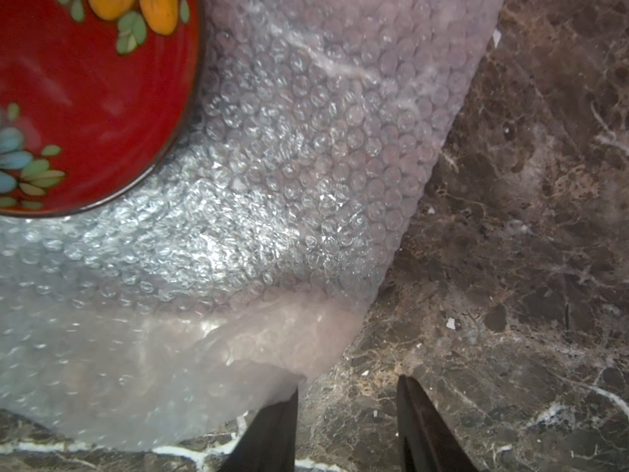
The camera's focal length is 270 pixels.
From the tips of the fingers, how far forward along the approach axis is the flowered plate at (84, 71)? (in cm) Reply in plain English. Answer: Depth-wise, along the approach, the flowered plate at (84, 71) lies in front of the fingers by 8.5cm.
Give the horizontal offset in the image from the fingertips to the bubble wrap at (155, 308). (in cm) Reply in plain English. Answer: With respect to the gripper tips, the lateral displacement of the bubble wrap at (155, 308) is 10.7cm to the left.
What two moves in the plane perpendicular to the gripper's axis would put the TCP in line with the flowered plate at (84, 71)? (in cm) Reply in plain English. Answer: The in-plane displacement from the gripper axis to the flowered plate at (84, 71) amounts to 12.7cm to the left and 10.0cm up.
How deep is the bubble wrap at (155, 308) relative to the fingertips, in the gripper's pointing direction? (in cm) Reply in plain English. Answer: Measured along the approach axis, the fingertips are short of the bubble wrap at (155, 308) by 5.4cm.
